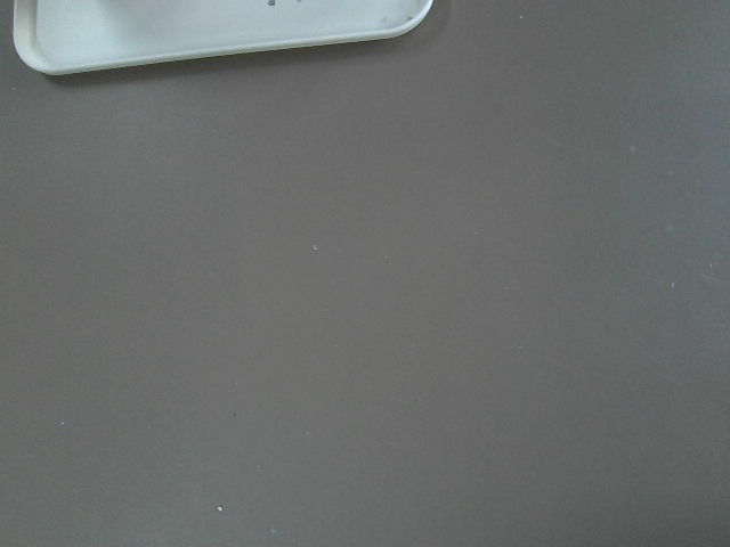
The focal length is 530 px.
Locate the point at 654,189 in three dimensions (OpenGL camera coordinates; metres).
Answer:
(0.177, 0.053, -0.326)

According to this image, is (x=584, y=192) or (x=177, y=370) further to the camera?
(x=177, y=370)

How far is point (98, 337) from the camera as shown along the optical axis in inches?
14.31

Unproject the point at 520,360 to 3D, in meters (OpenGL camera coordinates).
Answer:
(0.096, -0.052, -0.327)

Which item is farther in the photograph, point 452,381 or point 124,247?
point 124,247

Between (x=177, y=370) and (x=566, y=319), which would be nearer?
(x=566, y=319)

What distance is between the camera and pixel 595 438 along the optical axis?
1.041 feet

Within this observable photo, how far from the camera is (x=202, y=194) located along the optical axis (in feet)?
1.19

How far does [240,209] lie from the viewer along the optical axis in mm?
359

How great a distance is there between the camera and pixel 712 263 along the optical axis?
0.32 m

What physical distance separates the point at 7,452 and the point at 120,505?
91 millimetres

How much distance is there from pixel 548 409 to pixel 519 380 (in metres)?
0.02

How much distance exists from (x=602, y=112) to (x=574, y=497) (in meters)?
0.24

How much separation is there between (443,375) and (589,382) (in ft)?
0.29

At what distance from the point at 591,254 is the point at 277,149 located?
0.701ft

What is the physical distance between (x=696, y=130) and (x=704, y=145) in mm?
10

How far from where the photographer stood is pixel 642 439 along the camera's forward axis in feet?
1.03

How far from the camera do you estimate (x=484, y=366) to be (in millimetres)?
329

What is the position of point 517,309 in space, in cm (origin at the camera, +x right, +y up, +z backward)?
(9.4, -2.0, -33.0)

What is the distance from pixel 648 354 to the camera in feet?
1.04

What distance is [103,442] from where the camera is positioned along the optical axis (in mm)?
356
